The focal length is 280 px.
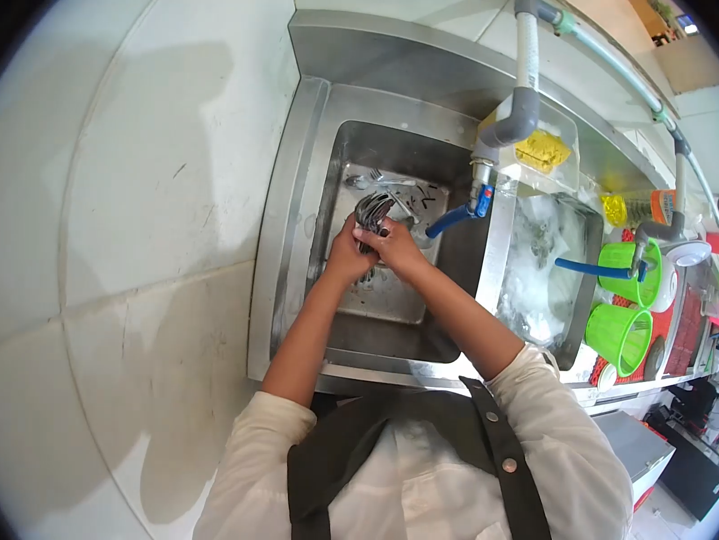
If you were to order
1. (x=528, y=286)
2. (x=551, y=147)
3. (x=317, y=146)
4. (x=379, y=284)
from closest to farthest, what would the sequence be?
(x=551, y=147)
(x=317, y=146)
(x=528, y=286)
(x=379, y=284)

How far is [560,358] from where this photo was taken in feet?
1.823

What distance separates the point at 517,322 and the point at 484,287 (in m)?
0.196

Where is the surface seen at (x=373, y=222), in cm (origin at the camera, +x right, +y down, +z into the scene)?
(2.0, -7.1, 40.8)

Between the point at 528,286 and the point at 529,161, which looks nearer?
the point at 529,161

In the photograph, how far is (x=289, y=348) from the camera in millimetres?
347

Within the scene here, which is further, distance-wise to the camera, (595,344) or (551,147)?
(595,344)

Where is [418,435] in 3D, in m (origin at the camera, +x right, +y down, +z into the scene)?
(0.053, 0.147, 0.212)

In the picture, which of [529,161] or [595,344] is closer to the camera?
[529,161]

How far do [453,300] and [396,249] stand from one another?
10.2cm

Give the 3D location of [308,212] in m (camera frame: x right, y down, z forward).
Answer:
(-0.083, -0.095, 0.445)

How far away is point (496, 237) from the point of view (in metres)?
0.465

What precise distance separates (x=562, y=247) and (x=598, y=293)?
0.515ft

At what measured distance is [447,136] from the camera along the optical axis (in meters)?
0.441

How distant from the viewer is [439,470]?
16.1 cm

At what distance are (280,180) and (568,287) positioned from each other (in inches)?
27.55

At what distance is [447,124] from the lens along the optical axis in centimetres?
44.3

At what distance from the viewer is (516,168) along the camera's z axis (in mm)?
437

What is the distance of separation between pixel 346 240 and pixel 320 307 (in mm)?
111

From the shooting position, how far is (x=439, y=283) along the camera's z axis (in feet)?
1.148

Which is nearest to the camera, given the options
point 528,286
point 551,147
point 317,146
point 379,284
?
point 551,147

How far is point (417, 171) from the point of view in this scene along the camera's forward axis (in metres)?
0.712

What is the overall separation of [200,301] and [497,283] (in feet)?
1.588
